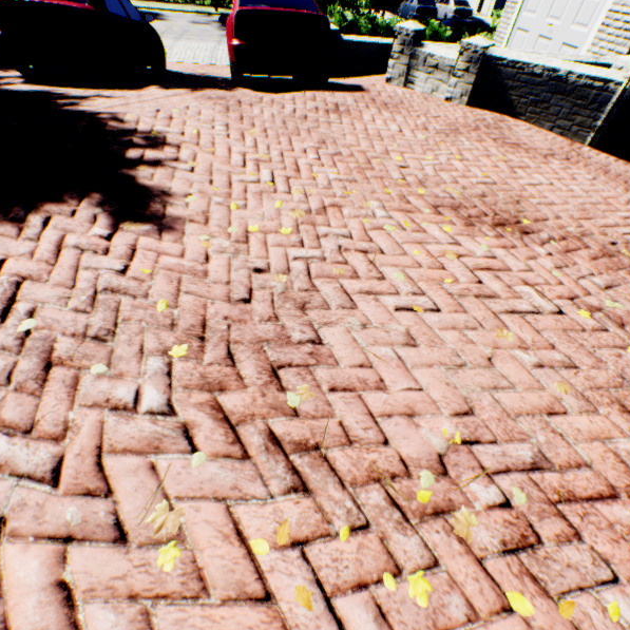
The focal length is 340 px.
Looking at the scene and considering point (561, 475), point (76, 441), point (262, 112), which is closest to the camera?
point (76, 441)

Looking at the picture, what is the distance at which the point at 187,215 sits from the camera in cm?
303

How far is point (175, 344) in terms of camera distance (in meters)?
2.08

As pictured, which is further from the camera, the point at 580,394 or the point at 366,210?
the point at 366,210

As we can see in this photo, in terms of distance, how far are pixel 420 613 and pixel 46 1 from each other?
9146 mm

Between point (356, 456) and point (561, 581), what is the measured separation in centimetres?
102

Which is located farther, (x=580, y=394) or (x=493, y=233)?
(x=493, y=233)

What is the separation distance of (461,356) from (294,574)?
1.57 metres

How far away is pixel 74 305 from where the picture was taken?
2237 mm

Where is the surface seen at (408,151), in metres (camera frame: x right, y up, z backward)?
(1.23, 2.14, -4.36)

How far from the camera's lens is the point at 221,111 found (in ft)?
16.1

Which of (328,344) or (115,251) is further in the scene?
(115,251)

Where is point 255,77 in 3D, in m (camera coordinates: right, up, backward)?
(-1.67, 6.75, -9.53)

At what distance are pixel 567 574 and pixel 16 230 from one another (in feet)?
13.6

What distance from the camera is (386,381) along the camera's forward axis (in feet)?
6.74

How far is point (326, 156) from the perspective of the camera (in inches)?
161

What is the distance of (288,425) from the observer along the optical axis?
5.95 feet

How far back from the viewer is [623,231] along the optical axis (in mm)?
3642

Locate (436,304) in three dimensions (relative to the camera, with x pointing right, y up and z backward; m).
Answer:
(0.92, 0.08, -2.53)

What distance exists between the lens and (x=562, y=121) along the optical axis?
17.6 ft

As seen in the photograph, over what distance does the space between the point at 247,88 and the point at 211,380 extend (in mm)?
6729

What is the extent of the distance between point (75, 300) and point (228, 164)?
7.49 ft

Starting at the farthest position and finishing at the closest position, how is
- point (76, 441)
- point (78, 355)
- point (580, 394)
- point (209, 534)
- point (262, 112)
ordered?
point (262, 112) > point (580, 394) > point (78, 355) > point (76, 441) > point (209, 534)
